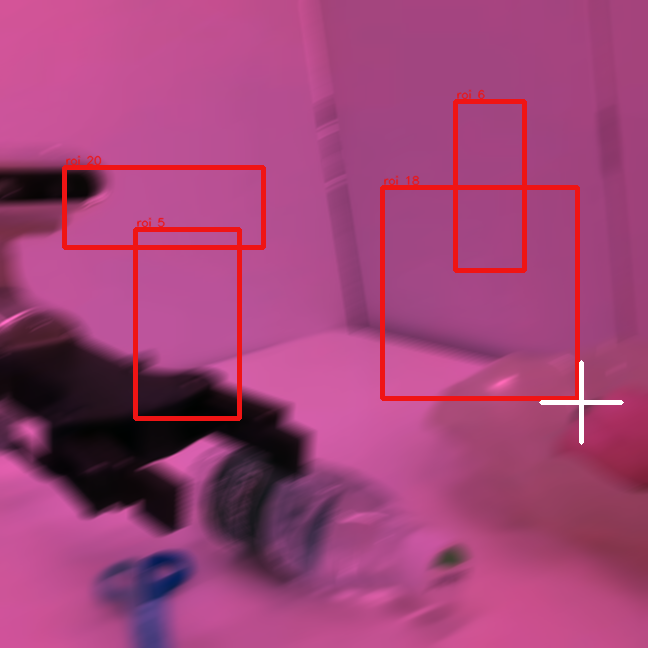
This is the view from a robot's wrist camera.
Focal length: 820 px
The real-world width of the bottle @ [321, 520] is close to 6.3 cm.
